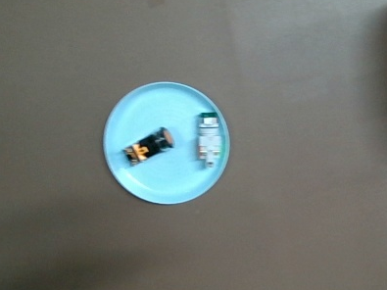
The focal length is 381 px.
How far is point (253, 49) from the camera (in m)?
0.57
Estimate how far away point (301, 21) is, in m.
0.56
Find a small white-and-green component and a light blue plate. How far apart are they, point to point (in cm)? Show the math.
Small white-and-green component: pixel (209, 138), depth ≈ 55.9 cm
Light blue plate: pixel (162, 191), depth ≈ 59.8 cm
Gap across the image ≈ 11.0 cm
Depth gap = 59.8 − 55.9 = 3.9 cm
Straight-line distance = √(gap across the image² + depth gap²) = √(11.0² + 3.9²) = 11.7 cm
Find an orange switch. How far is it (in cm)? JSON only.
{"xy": [149, 147], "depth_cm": 55.5}
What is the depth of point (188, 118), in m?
0.58
